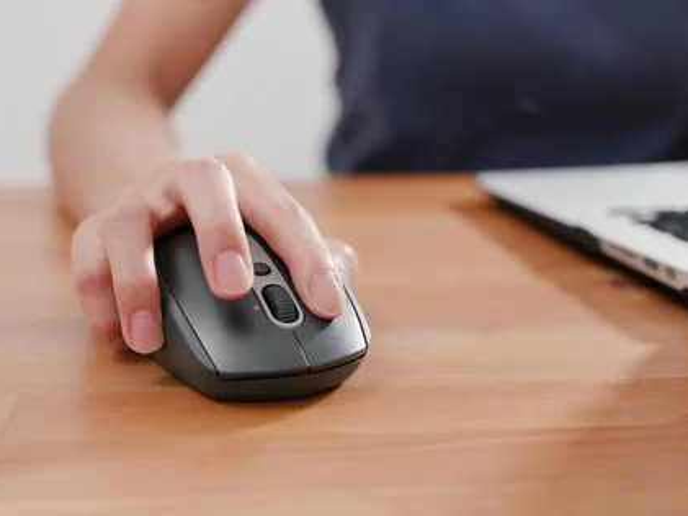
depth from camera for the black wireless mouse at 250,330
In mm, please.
about 525 millimeters
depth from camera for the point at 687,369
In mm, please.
about 556 millimeters
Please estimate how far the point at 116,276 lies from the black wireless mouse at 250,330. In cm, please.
about 5.7 centimeters
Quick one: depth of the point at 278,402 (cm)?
about 52.6 centimeters
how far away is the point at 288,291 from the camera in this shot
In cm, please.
about 54.7 centimeters
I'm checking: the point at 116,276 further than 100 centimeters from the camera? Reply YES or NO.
NO
